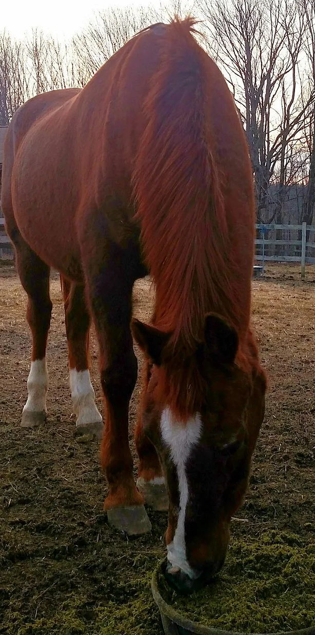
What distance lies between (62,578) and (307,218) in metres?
21.6

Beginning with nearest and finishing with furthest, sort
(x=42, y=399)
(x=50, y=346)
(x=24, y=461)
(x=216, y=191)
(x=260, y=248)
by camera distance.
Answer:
(x=216, y=191), (x=24, y=461), (x=42, y=399), (x=50, y=346), (x=260, y=248)

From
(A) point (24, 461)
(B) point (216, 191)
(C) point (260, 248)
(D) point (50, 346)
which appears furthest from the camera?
(C) point (260, 248)

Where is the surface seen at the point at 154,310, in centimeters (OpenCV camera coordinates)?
(-1, -2, 179)

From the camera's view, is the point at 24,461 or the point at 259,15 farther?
the point at 259,15

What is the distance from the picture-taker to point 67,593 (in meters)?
1.91

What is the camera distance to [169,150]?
5.96ft

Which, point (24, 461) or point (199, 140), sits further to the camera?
point (24, 461)

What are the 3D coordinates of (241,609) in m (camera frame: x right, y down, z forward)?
(0.26, 0.92, 1.58)

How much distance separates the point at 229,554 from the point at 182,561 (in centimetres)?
48

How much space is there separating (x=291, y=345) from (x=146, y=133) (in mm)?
4240

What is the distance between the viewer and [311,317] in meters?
7.39

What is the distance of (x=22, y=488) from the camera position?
2.71 metres

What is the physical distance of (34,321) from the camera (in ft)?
13.0

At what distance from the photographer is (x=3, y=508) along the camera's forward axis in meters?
2.52

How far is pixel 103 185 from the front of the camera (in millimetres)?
2292

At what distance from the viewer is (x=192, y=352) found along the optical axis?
1.49 m

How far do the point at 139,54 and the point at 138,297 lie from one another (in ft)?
21.0

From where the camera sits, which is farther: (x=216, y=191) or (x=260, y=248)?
(x=260, y=248)

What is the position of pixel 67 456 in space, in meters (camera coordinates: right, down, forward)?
(-0.55, 0.86, 3.12)

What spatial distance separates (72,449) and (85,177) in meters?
1.68

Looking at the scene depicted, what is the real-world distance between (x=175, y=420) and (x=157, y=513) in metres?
1.23

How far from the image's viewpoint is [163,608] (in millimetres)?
1549
